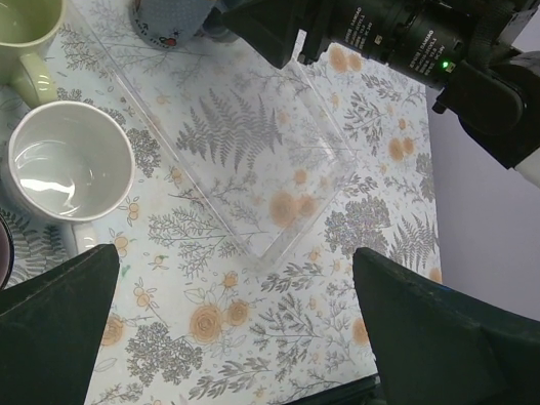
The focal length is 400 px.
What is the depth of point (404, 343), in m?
0.10
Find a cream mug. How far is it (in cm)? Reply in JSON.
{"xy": [67, 170], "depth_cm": 36.3}
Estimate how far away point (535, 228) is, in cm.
63.7
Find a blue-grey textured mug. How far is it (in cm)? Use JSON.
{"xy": [171, 6], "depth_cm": 38.3}
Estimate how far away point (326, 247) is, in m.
0.55
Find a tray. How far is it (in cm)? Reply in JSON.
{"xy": [264, 157], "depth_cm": 50.5}
